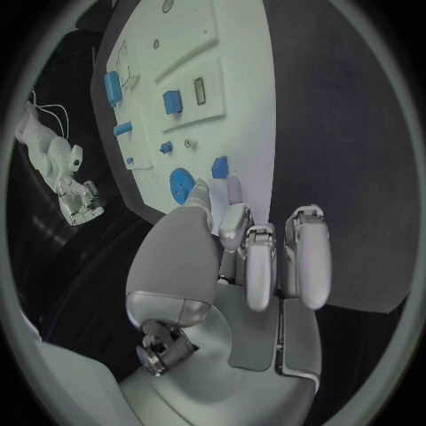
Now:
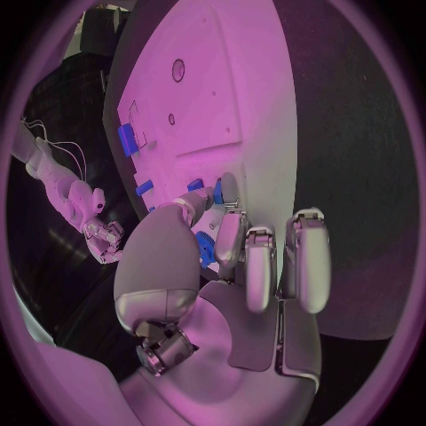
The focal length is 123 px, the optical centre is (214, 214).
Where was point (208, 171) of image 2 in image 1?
[185, 77]
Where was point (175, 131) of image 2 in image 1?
[158, 54]
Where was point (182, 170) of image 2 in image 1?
[160, 91]
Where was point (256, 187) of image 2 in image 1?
[235, 81]
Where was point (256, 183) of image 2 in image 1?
[235, 76]
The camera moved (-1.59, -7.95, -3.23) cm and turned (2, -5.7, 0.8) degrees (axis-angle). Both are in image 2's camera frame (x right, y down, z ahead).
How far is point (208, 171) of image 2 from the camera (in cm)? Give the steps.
Match in image 1: (185, 77)
Lens distortion: too large to triangulate
Depth by eye: about 14.5 cm
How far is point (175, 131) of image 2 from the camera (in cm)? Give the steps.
Match in image 1: (158, 54)
Lens distortion: too large to triangulate
Depth by eye: about 14.1 cm
